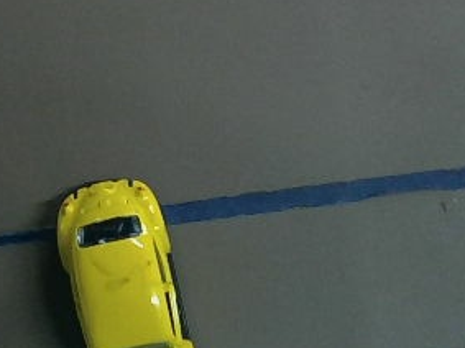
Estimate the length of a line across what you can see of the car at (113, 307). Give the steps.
Physical size ≈ 4.2 cm
Opposite edges: (77, 315), (178, 294)
Apparent size = √((178 − 77)² + (315 − 294)²) = 103 px
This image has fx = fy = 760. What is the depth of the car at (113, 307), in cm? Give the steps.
Distance = focal length × physical size ÷ apparent size = 760 × 4.2 ÷ 103 = 31.0 cm
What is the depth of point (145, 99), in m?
0.341
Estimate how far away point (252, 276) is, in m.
0.337
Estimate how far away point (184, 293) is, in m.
0.338
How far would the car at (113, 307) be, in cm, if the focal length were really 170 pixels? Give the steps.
Distance = focal length × physical size ÷ apparent size = 170 × 4.2 ÷ 103 = 6.9 cm
